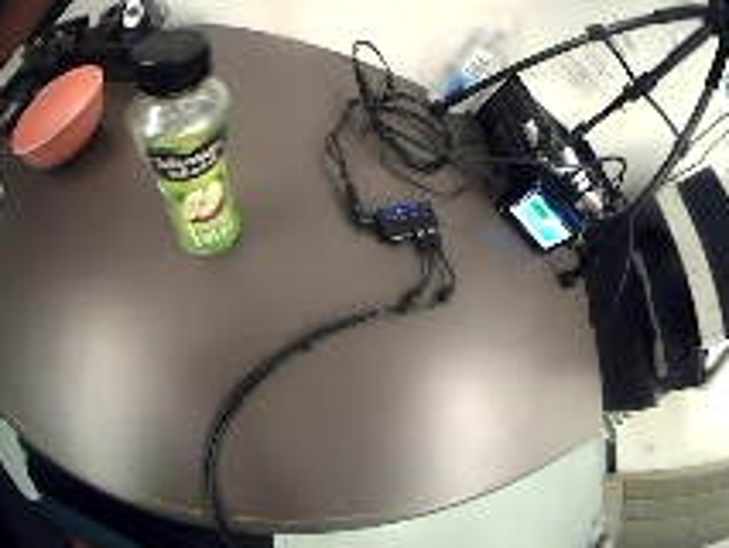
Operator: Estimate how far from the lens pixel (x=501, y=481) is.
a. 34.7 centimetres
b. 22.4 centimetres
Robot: b
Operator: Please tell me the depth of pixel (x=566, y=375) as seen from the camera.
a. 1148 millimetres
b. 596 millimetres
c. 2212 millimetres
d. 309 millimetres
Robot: d
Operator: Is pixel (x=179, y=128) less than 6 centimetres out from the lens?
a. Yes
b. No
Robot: b
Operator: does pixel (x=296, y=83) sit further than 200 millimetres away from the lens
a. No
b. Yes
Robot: b
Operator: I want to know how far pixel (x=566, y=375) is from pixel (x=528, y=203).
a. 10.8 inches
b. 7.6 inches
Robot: a
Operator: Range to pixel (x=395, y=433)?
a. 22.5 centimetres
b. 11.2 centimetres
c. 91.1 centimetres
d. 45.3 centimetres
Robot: a
